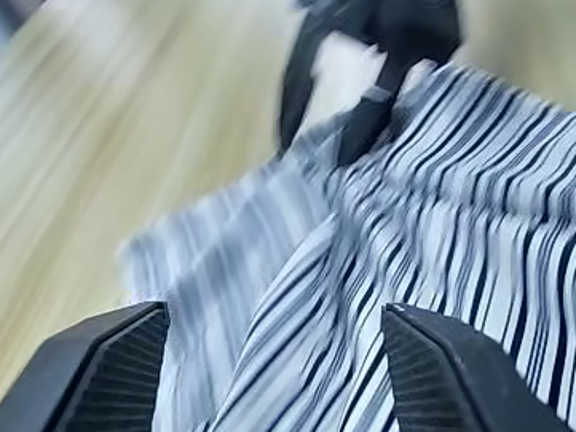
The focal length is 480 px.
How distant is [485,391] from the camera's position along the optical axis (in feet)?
0.20

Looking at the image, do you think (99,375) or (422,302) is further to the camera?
(422,302)

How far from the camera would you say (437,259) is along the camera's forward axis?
0.25 meters

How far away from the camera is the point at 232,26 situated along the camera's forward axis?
2.100 feet

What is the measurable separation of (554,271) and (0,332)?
39.0 cm

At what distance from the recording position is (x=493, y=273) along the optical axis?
0.23 meters

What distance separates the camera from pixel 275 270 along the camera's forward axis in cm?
29.5

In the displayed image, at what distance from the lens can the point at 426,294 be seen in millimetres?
235

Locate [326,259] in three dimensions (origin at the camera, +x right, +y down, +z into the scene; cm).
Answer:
(2.2, 2.6, 28.2)

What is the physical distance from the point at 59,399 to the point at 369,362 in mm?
183

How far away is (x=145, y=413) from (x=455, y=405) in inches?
2.15

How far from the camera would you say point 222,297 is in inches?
11.71

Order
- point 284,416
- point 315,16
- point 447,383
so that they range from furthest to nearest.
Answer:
point 315,16
point 284,416
point 447,383

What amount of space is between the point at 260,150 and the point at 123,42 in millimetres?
489

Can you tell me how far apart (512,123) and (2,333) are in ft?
1.29

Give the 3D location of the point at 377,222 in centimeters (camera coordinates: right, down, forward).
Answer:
(5.2, 0.4, 28.5)

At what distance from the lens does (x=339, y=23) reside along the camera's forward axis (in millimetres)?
285

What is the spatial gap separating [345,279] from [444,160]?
3.67 inches

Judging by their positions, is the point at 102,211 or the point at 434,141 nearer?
the point at 434,141

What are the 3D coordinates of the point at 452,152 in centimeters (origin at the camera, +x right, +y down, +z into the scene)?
(9.6, -3.6, 29.3)

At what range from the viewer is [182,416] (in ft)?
0.81

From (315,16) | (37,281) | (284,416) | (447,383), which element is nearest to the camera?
(447,383)
